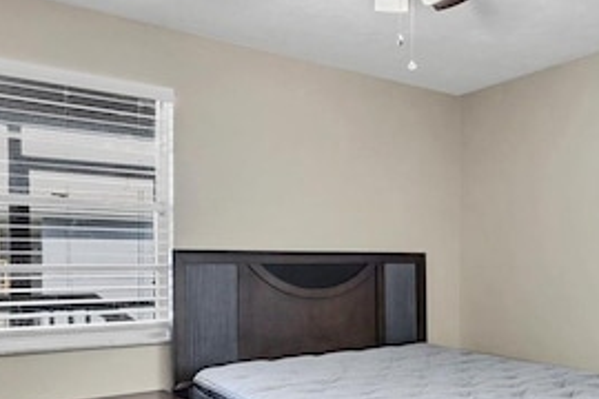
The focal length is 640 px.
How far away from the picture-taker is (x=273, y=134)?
3.92 meters

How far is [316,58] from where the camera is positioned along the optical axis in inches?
158

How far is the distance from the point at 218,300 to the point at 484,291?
1846mm

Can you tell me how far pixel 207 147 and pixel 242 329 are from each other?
101cm

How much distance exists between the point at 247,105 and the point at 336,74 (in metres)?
0.65

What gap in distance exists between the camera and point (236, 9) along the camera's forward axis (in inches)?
132

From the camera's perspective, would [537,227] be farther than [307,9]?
Yes

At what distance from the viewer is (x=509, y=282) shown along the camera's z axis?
4086mm

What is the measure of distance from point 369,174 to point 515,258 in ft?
3.67

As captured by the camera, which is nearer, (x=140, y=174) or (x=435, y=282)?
(x=140, y=174)

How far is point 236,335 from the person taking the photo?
11.8 ft

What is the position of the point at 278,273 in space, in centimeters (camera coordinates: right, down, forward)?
(-10, 44, 380)

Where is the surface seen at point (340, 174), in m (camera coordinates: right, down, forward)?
(0.28, -0.15, 4.12)

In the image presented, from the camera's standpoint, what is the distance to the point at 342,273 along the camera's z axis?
3992 mm

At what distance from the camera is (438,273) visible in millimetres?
4455

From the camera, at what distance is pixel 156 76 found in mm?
3627

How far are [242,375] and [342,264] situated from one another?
1110 millimetres

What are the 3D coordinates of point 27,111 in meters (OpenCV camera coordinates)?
(-1.20, -0.38, 3.37)

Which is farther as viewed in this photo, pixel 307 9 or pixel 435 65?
pixel 435 65

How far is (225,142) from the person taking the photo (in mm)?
3770

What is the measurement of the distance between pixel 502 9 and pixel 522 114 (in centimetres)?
119
